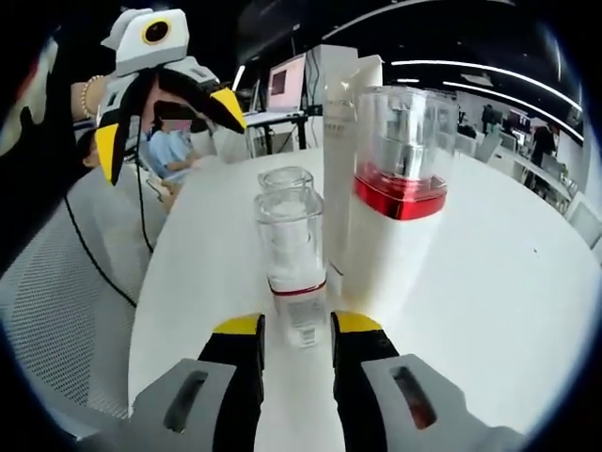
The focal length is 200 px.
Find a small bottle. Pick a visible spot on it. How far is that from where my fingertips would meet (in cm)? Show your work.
Where the fingertips would meet: pixel (314, 308), depth ≈ 12.8 cm
Small bottle: pixel (289, 212), depth ≈ 8.3 cm
Forward = object depth - fingertip depth = 8.3 - 12.8 = -4.5 cm
Right of the fingertips ≈ -1.5 cm
Down from the fingertips ≈ -6.2 cm
Distance = sqrt(forward^2 + right^2 + down^2) = sqrt((-4.5)^2 + (-1.5)^2 + (-6.2)^2) = 7.8 cm
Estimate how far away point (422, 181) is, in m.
0.07
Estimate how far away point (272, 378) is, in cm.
11.9
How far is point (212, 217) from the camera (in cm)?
33.1
